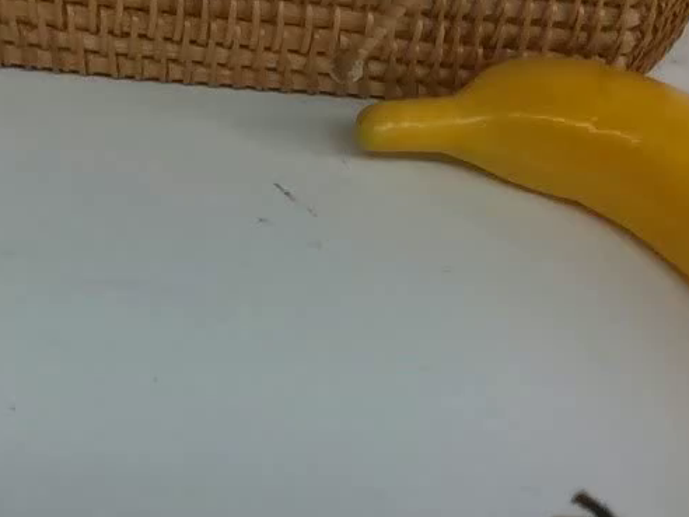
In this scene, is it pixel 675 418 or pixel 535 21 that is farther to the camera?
pixel 535 21

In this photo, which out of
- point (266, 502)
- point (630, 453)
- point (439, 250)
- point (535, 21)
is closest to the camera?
point (266, 502)

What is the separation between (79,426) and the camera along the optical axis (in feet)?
0.770

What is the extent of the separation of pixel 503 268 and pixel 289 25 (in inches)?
3.30

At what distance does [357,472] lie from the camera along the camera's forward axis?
24.6cm

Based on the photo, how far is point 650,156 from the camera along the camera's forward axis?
31.4cm

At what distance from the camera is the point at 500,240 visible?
12.25 inches

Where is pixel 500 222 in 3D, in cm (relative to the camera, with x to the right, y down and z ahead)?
(3.8, -0.9, 31.6)

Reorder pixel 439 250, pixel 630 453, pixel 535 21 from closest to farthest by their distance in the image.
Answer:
pixel 630 453 < pixel 439 250 < pixel 535 21

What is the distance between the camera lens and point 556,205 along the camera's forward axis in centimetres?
32.7

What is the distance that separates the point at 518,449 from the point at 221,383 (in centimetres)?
6.3

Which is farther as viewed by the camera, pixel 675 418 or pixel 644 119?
pixel 644 119

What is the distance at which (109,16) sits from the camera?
0.312 m

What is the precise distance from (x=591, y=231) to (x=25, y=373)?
0.495ft

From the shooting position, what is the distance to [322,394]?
0.846ft

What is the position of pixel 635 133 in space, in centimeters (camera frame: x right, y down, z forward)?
(7.0, -3.0, 31.6)

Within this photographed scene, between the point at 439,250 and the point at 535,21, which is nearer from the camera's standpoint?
the point at 439,250

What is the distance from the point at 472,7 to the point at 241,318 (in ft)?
0.380

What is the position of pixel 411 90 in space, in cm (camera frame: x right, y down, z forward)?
(1.8, -4.6, 34.7)

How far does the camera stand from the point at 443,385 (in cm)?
26.9

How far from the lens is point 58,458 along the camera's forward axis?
22.8cm

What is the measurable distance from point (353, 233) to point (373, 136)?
0.031 metres

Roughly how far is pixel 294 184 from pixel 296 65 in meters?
0.043
